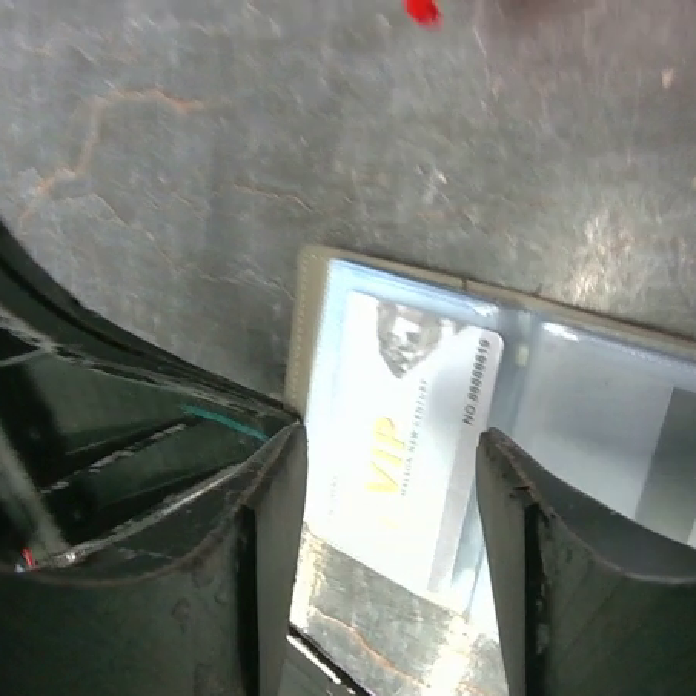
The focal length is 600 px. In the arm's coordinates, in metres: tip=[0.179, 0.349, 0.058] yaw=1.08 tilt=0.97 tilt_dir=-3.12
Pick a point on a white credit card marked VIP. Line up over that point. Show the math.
White credit card marked VIP: at (417, 372)
Where the gripper would land: (469, 419)
Offset right in the image ≈ -0.018 m
Offset up in the image ≈ 0.013 m
Image right, in the arm's axes = (cos(yaw), sin(yaw)) = (cos(1.08), sin(1.08)) = (0.471, 0.882)
Image up, in the arm's axes = (-sin(yaw), cos(yaw)) = (-0.882, 0.471)
Move = offset right × image right + offset up × image up = -0.018 × (0.471, 0.882) + 0.013 × (-0.882, 0.471) = (-0.020, -0.010) m
Goal = tip + move = (0.179, 0.349) + (-0.020, -0.010) = (0.159, 0.339) m
Distance to move = √((-0.020)² + (-0.010)²) = 0.022 m
Already lined up (within 0.02 m)? 0.022 ≥ 0.02, so no
